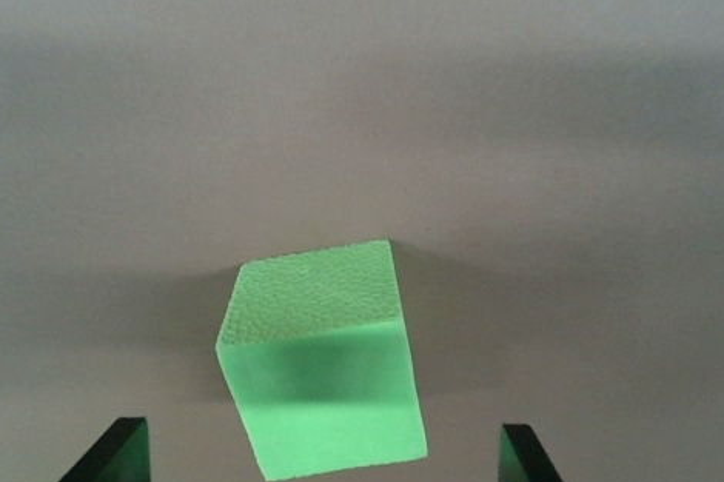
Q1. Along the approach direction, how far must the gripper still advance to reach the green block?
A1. The green block lies ahead of the gripper tips, along the gripper axis, by 2.7 centimetres.

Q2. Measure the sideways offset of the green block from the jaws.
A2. The left/right gap between the gripper fingers and the green block measures 0.5 centimetres to the left.

